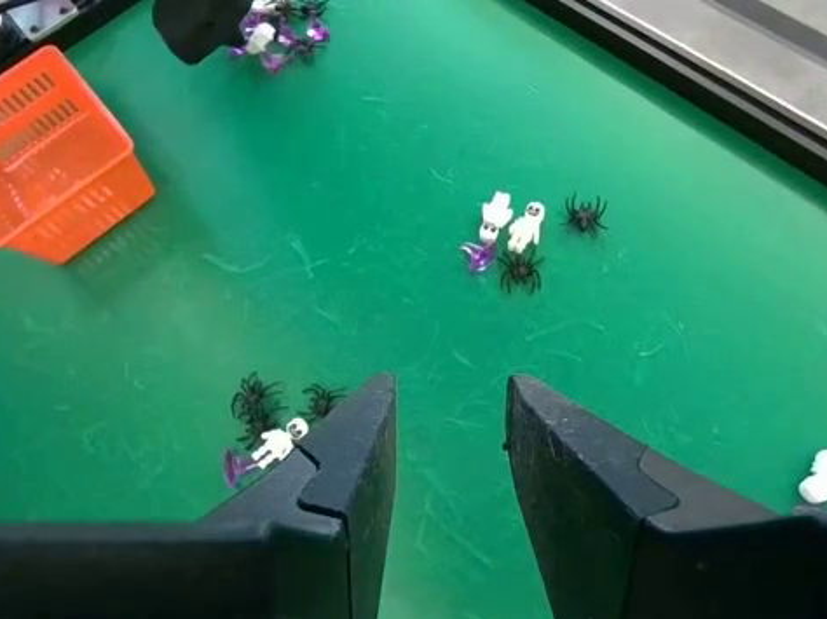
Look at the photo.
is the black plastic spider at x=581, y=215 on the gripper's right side Yes.
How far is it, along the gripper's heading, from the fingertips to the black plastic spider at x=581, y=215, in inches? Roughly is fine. 11 inches.
